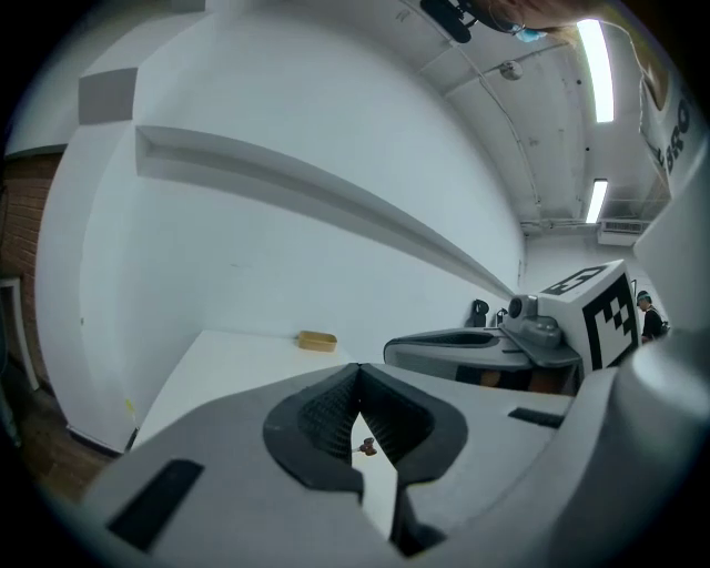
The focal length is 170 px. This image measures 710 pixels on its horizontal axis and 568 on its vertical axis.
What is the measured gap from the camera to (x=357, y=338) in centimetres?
92.4

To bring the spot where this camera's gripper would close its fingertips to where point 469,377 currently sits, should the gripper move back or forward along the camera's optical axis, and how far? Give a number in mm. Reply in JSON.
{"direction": "back", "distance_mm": 26}

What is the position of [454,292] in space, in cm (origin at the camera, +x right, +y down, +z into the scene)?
(91.5, 9.6, 142.2)

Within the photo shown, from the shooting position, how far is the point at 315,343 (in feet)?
2.219

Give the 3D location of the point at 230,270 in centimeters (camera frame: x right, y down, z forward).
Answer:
(-51.2, -4.9, 59.1)

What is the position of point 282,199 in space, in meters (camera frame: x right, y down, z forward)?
(-0.327, -0.372, 0.670)

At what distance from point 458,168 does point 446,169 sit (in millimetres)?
255

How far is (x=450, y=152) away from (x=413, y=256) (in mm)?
988

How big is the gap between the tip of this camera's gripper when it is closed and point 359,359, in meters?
0.930

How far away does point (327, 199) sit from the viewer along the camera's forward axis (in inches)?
30.52

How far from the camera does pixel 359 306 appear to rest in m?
0.913

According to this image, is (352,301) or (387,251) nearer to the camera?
(352,301)

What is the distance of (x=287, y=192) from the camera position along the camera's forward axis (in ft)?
2.226

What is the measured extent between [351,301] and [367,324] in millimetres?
185

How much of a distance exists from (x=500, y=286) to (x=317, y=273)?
109.22 inches

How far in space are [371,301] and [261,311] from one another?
1.874 ft

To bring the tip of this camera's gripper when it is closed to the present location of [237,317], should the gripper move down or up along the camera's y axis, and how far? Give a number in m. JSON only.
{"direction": "down", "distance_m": 0.098}

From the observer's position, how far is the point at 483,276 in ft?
5.708

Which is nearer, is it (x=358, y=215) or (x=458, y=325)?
(x=358, y=215)

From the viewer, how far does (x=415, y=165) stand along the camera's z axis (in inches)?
33.63

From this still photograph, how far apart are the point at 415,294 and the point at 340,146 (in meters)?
0.985

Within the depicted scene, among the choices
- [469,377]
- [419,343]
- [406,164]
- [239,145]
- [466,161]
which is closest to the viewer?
[469,377]

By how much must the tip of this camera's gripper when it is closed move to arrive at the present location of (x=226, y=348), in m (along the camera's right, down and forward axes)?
(-0.454, 0.179, 0.365)

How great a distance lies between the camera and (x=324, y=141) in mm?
580

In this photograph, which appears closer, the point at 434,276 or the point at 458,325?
the point at 434,276

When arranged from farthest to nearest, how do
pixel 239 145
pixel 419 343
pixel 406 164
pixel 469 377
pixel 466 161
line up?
pixel 466 161, pixel 406 164, pixel 239 145, pixel 419 343, pixel 469 377

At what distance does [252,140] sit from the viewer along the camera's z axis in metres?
0.444
